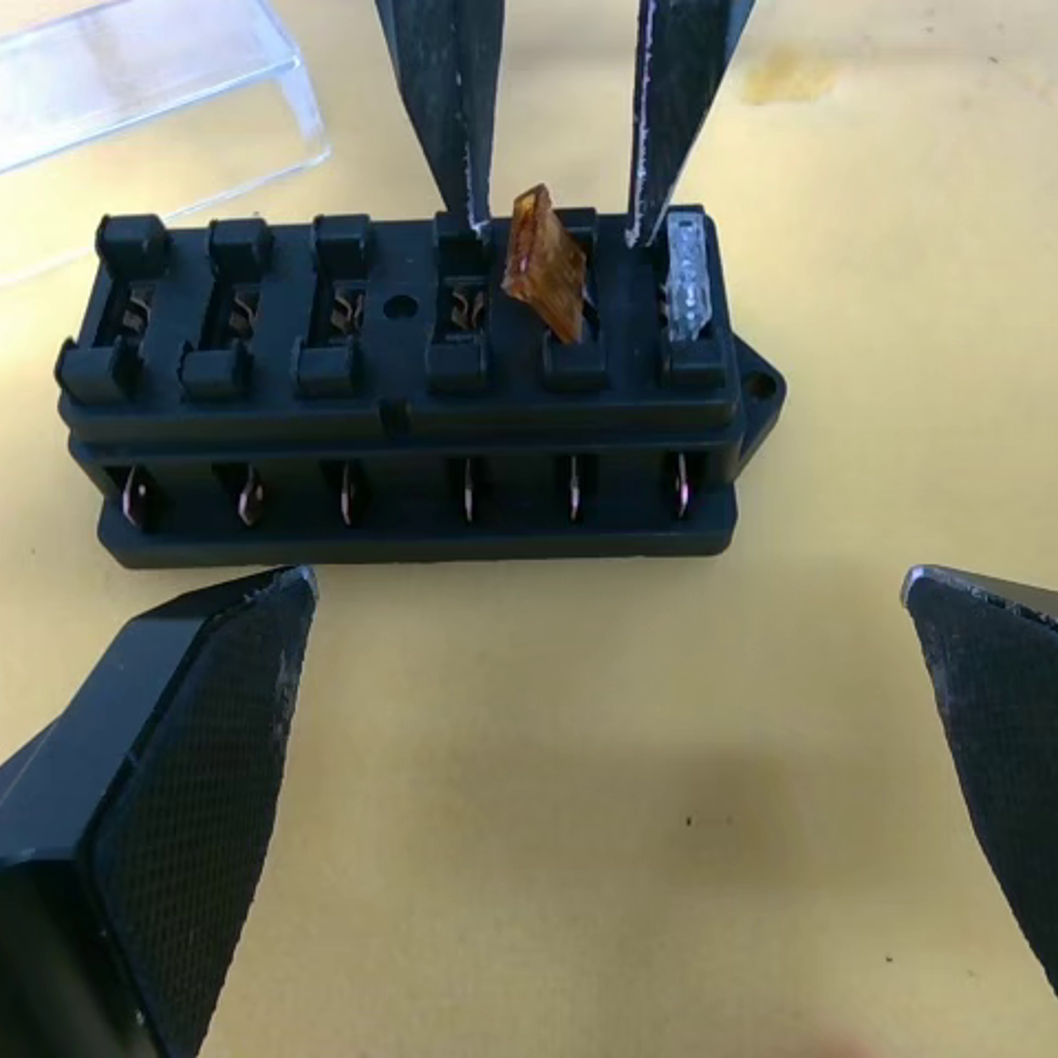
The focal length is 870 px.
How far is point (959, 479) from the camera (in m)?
0.13
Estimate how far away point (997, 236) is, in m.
0.15
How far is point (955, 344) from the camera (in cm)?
14.0
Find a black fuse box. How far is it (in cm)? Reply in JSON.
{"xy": [325, 391], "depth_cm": 10.6}
